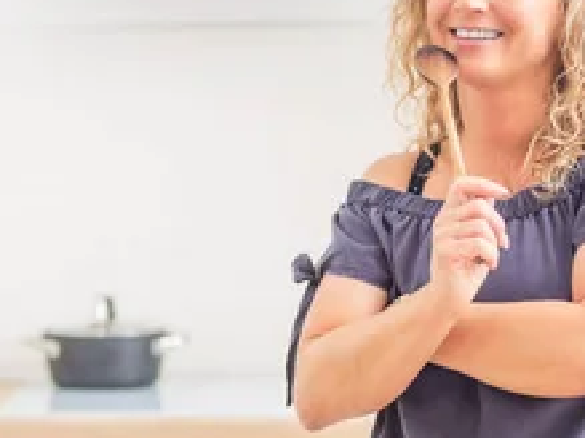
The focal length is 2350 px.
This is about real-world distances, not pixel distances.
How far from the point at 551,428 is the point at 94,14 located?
1.83 meters

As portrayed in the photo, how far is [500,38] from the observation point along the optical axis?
2.43 metres

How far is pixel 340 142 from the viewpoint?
407 cm

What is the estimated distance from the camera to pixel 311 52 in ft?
13.4

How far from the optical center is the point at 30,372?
4110mm

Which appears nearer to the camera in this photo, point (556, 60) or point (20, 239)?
point (556, 60)

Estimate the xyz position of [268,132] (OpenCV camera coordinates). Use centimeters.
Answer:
(-4, -15, 407)

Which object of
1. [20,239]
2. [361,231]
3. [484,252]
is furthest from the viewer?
[20,239]

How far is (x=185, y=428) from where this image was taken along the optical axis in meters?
3.53

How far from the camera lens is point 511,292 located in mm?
2415

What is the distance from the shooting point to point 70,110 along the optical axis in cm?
407

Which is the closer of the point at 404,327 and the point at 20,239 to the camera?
the point at 404,327

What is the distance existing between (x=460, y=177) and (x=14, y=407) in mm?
1679

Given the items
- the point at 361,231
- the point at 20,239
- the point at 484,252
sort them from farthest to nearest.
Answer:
the point at 20,239 → the point at 361,231 → the point at 484,252

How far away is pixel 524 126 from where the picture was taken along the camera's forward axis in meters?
2.50

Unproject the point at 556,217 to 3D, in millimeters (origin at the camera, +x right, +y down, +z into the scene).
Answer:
(270, -1, 2428)

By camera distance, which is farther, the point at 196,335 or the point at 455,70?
the point at 196,335

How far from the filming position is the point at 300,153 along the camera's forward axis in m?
4.07

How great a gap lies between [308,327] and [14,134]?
5.60 feet

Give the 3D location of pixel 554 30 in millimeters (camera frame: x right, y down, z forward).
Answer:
(273, -197, 2483)

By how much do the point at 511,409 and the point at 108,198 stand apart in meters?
1.78

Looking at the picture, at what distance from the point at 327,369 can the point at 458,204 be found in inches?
11.6

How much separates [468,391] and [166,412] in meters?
1.21
